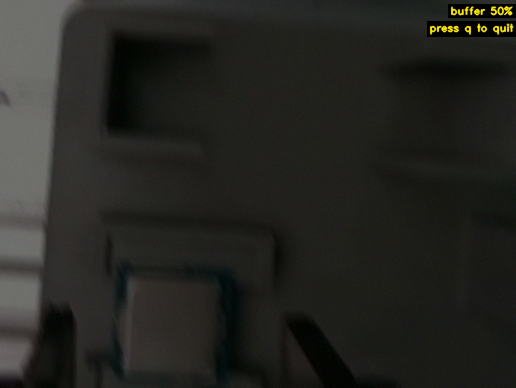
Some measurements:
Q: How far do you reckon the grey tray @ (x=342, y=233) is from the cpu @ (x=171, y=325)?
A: 6.6cm
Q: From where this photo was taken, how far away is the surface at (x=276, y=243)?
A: Around 23.7cm.
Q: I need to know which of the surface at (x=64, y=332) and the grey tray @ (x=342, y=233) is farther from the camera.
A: The grey tray @ (x=342, y=233) is deeper.
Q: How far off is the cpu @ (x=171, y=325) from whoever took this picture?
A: It's about 22.0cm away.
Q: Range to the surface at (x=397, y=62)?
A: Somewhere near 21.9cm.
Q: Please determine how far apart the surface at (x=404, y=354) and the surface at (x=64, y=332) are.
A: Estimated: 14.4cm.
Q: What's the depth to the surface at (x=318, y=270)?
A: Approximately 24.1cm.
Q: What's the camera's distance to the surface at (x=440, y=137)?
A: The camera is 24.2cm from the surface at (x=440, y=137).
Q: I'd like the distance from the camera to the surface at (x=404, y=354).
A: Estimated at 24.9cm.
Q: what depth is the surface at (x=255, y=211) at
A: Close to 23.5cm.
